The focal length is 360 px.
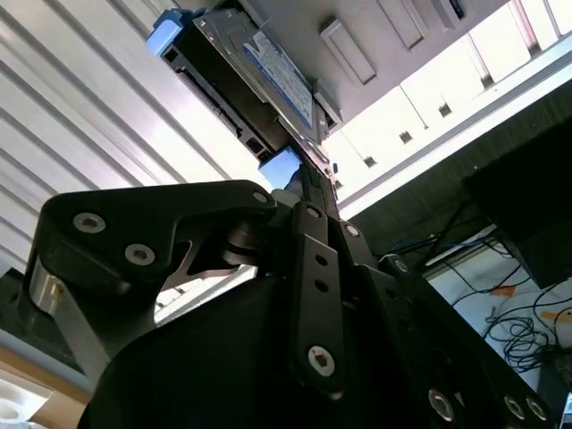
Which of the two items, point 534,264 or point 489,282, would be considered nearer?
point 534,264

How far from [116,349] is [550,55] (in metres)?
0.364

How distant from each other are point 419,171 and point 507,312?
135.8cm

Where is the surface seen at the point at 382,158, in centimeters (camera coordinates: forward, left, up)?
(34.0, -9.4, 5.1)

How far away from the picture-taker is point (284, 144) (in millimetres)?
174

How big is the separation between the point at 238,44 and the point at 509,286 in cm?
147.3

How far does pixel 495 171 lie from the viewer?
1165 mm

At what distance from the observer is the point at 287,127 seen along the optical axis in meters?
0.171

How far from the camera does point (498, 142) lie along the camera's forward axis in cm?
114.9

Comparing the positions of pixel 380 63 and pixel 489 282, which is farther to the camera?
pixel 489 282

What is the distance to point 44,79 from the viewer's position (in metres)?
0.312

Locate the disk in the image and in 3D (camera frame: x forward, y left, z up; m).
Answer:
(259, 71), at (0.182, 0.013, 0.072)

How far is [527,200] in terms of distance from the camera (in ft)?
3.311

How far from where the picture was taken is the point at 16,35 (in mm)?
294

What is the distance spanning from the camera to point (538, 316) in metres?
1.390

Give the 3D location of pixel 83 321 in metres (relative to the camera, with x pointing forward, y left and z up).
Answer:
(0.071, 0.041, -0.022)

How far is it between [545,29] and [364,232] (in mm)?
1120

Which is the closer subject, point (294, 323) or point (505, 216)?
point (294, 323)
